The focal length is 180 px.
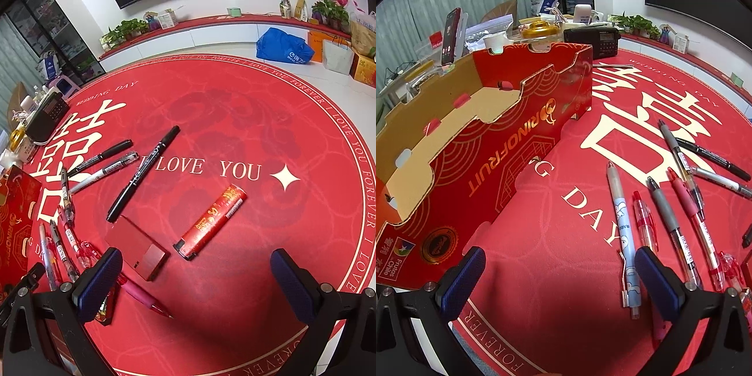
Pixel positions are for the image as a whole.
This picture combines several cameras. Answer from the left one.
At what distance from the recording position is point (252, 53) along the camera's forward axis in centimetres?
105.6

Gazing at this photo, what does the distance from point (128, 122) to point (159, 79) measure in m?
0.129

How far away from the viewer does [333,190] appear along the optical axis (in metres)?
0.131

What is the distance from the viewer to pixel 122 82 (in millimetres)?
379

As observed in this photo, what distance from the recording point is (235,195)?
0.498 feet

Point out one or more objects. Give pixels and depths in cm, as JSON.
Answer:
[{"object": "round red mat", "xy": [251, 122], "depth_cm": 19.6}]

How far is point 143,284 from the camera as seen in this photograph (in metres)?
0.150

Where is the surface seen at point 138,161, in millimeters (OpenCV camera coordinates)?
(-64, -34, 220)

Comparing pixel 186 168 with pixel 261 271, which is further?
pixel 186 168

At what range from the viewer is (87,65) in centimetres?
157.1

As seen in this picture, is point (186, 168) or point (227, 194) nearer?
point (227, 194)

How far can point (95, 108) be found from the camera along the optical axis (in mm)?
358

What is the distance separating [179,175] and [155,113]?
0.428 ft

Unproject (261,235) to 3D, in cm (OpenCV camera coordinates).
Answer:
(6.2, 4.0, 13.9)

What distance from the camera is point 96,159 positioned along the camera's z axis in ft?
0.800

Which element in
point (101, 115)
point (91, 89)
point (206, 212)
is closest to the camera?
point (206, 212)

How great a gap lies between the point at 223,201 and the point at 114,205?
12.2 cm

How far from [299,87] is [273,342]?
32.0 cm
